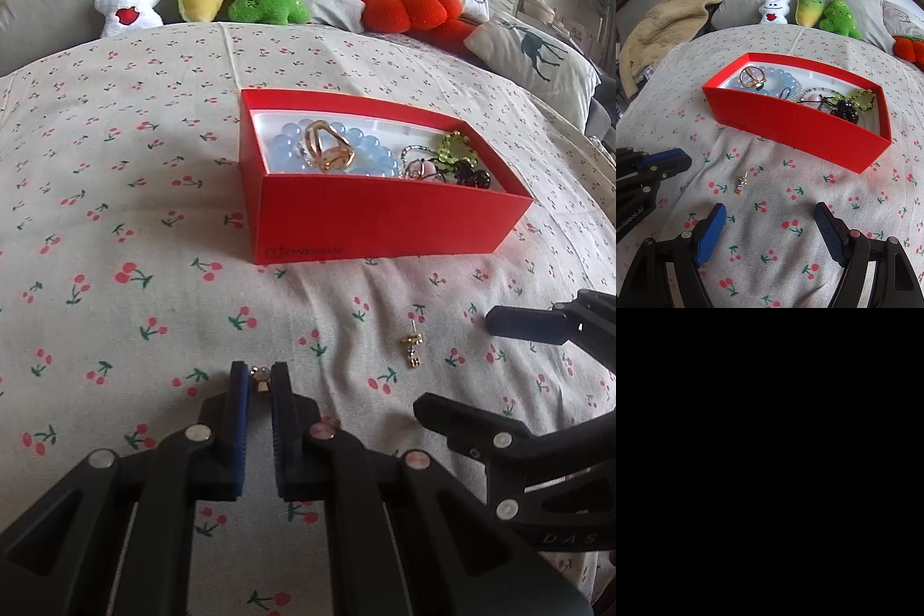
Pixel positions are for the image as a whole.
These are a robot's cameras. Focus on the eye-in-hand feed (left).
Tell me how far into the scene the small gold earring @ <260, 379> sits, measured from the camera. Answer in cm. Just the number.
12.0

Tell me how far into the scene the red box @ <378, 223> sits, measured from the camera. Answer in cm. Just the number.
14.7

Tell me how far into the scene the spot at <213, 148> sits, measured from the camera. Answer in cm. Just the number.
18.7

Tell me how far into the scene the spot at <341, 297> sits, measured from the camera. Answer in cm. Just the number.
15.2

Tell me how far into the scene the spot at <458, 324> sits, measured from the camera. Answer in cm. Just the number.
15.9

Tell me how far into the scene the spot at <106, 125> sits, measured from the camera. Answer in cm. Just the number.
18.5

